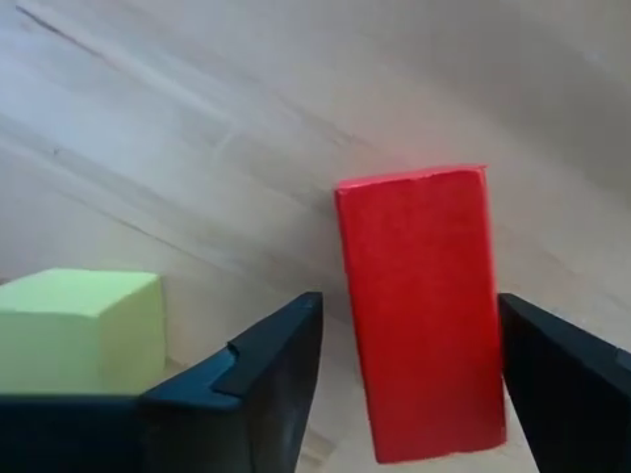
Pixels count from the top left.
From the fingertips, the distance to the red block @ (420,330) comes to 1.0 inches.
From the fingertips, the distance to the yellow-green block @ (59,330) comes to 3.0 inches.
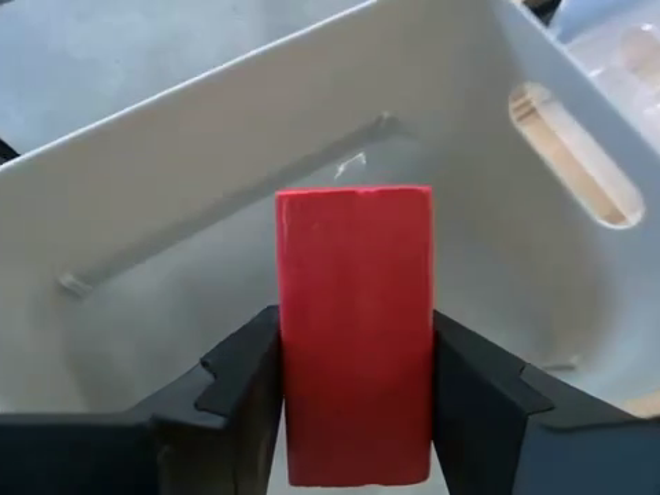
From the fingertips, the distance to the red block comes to 1.0 inches.
